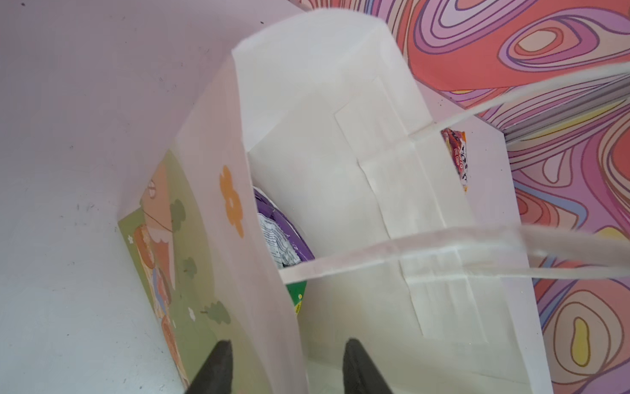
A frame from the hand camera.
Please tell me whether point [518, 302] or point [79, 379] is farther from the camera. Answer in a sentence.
My answer is point [518, 302].

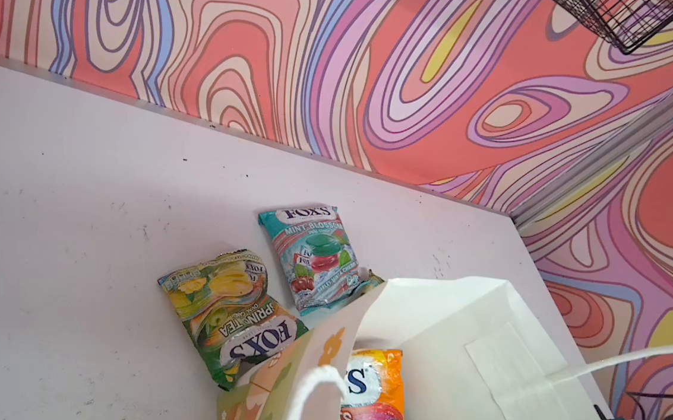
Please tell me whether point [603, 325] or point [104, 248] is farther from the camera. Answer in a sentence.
My answer is point [603, 325].

